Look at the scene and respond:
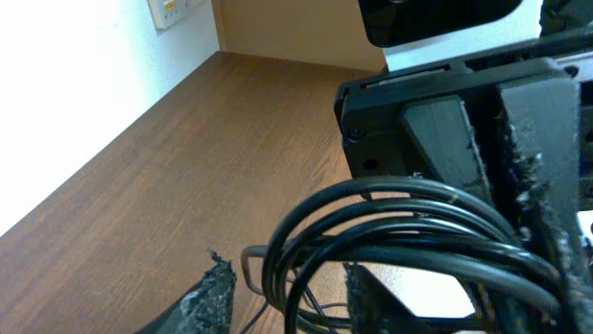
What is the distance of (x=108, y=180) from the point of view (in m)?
0.529

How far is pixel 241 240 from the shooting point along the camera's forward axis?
0.445 meters

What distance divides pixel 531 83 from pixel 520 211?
1.47 inches

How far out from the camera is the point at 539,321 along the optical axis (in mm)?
71

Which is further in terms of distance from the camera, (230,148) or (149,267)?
(230,148)

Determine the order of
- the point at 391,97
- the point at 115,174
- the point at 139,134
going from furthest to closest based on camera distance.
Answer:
1. the point at 139,134
2. the point at 115,174
3. the point at 391,97

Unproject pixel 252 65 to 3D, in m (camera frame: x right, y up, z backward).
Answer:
(-0.118, 0.274, -0.846)

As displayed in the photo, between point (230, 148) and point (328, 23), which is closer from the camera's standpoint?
point (230, 148)

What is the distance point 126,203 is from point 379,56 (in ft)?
2.197

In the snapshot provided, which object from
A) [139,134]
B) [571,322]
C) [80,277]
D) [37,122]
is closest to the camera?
[571,322]

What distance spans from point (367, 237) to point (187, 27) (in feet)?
2.694

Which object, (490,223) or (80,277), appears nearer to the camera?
(490,223)

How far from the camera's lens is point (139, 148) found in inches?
23.34

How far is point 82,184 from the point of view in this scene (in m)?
0.523

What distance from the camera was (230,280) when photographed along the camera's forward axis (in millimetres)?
79

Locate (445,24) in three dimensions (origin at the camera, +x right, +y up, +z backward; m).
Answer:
(0.049, 0.047, -0.102)

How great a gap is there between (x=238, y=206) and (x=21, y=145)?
32.9 centimetres

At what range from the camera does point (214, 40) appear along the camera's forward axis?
888 millimetres

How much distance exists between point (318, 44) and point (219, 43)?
0.977 feet

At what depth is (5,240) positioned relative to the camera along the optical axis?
1.452ft

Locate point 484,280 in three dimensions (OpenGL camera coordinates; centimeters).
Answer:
(4.2, -2.6, -6.9)

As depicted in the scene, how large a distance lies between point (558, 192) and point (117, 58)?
2.240 feet

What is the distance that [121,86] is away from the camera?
0.605m
